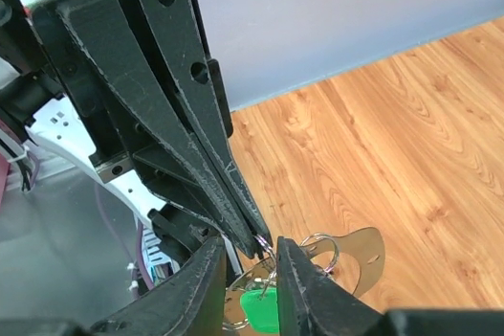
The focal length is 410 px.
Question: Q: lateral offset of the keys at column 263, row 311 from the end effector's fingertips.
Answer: Right: 1.1 cm.

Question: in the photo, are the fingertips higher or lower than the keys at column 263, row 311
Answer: Higher.

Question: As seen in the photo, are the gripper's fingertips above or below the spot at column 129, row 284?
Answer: Above.

